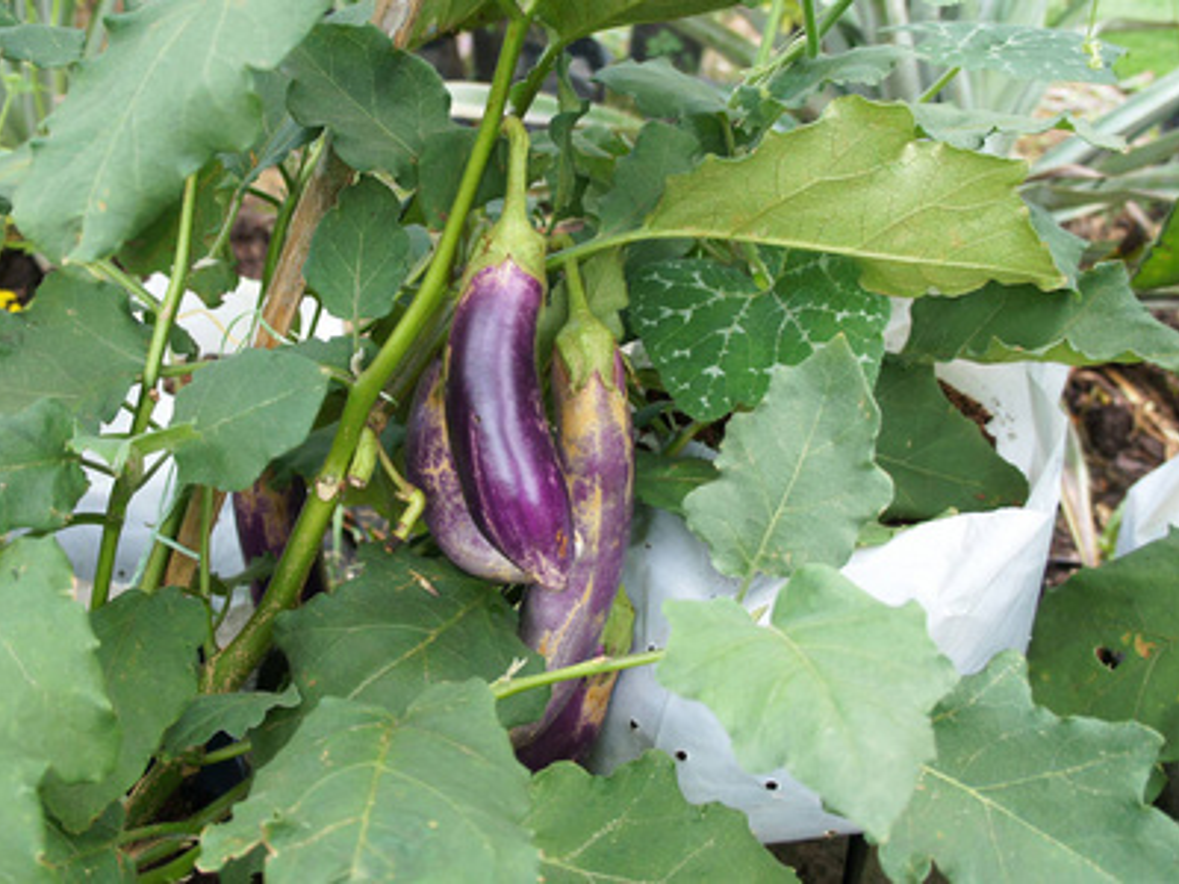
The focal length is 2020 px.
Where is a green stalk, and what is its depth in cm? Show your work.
Location: (364, 402)
Edge pixels: (222, 690), (529, 25)
Apparent span = sqrt((529 - 222)**2 + (690 - 25)**2) = 732 px
True span ~ 31.6 cm
Distance = focal length * true span / apparent span = 2020 * 31.6 / 732 = 87.2 cm
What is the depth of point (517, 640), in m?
0.88
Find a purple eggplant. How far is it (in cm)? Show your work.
Location: (590, 508)
Edge pixels: (555, 738), (573, 272)
Apparent span = sqrt((573 - 555)**2 + (738 - 272)**2) = 466 px
True span ~ 20.2 cm
Distance = focal length * true span / apparent span = 2020 * 20.2 / 466 = 87.6 cm
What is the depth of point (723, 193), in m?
0.87
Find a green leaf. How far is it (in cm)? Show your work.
Location: (868, 204)
Edge pixels: (673, 178), (1033, 231)
Apparent span = sqrt((1033 - 673)**2 + (231 - 178)**2) = 364 px
True span ~ 15.4 cm
Distance = focal length * true span / apparent span = 2020 * 15.4 / 364 = 85.5 cm
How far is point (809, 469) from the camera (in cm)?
82.7
